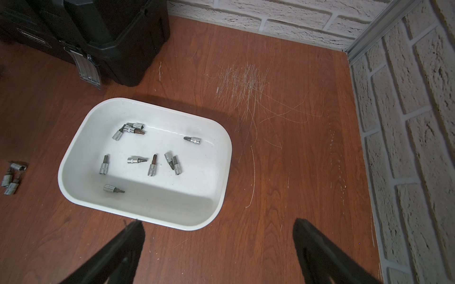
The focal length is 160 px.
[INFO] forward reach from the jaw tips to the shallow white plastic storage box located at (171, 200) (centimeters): 15
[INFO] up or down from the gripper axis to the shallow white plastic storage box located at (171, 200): down
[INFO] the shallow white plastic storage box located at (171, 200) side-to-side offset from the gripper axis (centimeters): left: 9
